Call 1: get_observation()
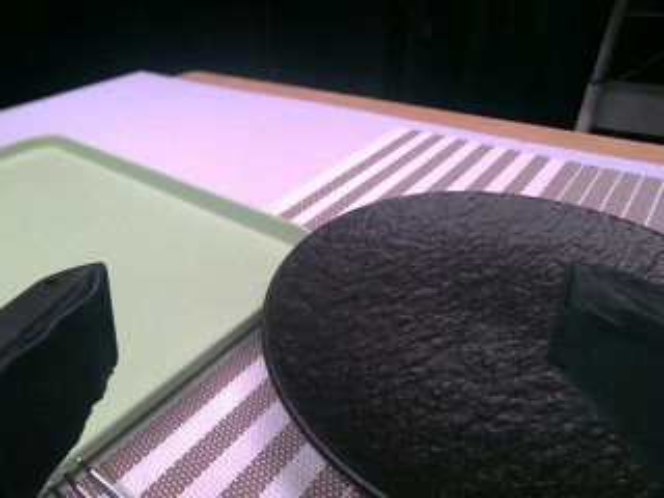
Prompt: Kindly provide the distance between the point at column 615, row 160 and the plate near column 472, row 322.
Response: 247 mm

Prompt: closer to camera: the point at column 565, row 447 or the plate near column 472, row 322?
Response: the point at column 565, row 447

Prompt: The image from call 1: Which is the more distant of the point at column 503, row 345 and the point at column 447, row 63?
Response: the point at column 447, row 63

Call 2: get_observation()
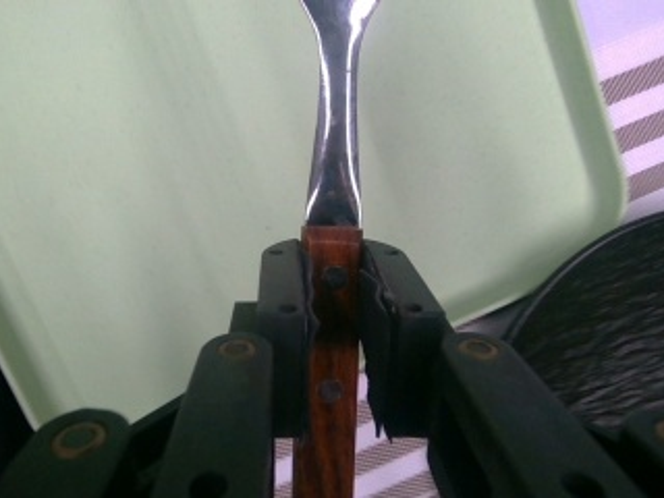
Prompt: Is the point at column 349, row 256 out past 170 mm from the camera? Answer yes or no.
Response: no

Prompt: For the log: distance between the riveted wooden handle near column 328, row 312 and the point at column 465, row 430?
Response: 40 mm

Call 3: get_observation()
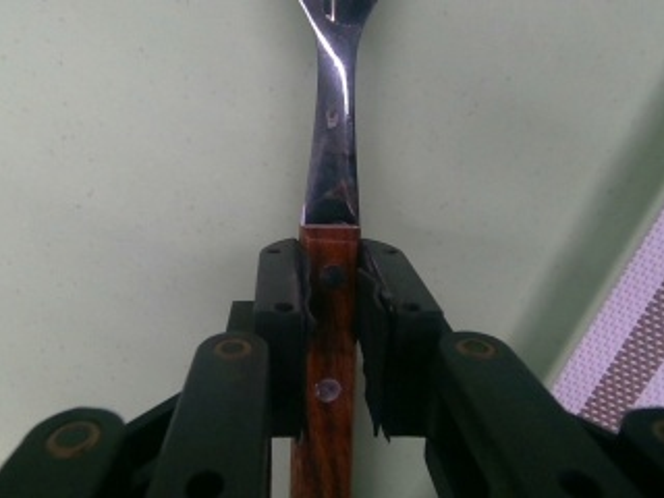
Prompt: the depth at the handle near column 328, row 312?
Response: 91 mm

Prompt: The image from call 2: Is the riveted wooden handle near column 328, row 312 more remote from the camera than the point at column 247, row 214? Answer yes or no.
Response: no

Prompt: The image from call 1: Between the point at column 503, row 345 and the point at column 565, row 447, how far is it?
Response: 49 mm

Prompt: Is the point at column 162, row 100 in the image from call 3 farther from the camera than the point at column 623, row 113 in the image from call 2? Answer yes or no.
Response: no

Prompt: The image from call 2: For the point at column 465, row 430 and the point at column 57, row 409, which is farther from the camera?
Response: the point at column 57, row 409

